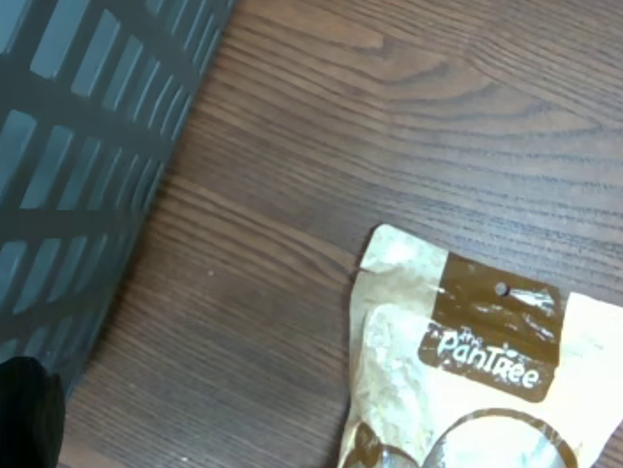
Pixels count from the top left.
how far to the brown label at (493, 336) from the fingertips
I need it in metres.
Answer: 0.229 m
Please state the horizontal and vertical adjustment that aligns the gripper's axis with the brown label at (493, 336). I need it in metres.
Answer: 0.087 m right / 0.130 m down
